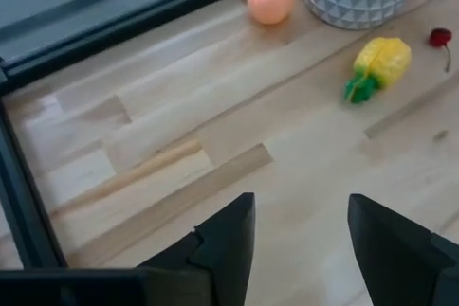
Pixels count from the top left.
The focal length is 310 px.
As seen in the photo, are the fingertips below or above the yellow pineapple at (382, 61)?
Below

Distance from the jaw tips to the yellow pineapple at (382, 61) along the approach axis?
0.218 m

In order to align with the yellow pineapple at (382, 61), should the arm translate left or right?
Right

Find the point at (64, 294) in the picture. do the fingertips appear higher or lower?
Higher

